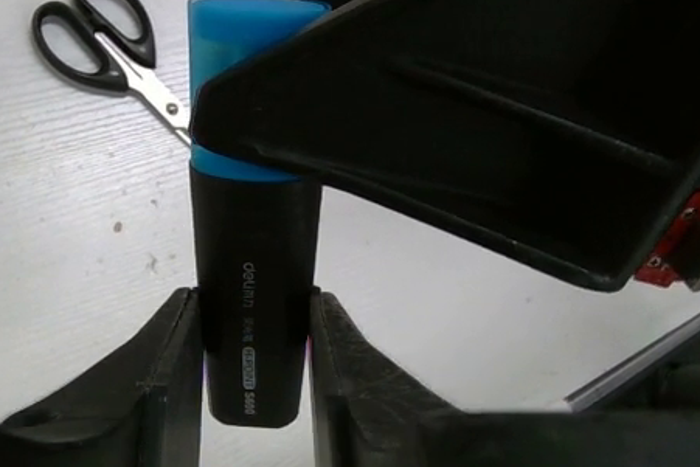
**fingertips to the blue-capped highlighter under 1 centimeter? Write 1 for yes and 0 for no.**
0

